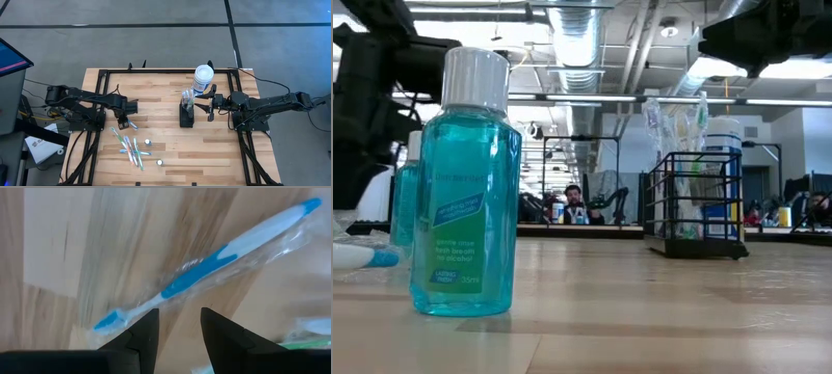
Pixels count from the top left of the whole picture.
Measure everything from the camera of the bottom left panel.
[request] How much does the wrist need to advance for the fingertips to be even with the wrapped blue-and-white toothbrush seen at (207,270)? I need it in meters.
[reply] 0.018 meters
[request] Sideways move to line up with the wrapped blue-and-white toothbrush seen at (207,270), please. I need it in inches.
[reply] 0.7 inches right
